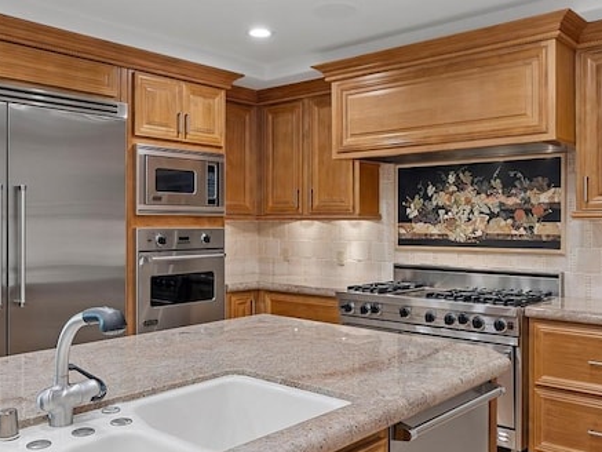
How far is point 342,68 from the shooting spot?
13.6 feet

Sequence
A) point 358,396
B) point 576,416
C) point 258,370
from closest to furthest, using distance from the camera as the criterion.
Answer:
point 358,396 → point 258,370 → point 576,416

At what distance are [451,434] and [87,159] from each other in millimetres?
2696

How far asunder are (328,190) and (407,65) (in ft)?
4.01

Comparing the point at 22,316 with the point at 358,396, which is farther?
the point at 22,316

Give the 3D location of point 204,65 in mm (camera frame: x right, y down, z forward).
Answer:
(-673, -1120, 4284)

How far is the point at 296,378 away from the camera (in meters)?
1.73

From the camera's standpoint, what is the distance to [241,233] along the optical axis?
539 cm

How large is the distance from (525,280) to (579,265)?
0.33 metres

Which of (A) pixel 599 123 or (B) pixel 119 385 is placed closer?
(B) pixel 119 385

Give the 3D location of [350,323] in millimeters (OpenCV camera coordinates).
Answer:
(327, 641, 4045)

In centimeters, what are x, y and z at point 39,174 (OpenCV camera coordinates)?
(-145, -29, 339)

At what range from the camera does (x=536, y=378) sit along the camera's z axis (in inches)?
131

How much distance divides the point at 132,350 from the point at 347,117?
2.55m

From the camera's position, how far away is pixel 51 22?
352cm

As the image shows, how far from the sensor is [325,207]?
15.5 ft

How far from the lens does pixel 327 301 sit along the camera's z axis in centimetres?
438

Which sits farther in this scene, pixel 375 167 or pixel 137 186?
pixel 375 167

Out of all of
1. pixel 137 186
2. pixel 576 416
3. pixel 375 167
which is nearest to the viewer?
pixel 576 416

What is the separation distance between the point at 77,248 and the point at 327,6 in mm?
2004

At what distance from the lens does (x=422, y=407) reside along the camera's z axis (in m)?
1.56

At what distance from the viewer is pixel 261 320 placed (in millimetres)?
2700

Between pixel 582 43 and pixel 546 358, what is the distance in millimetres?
1757
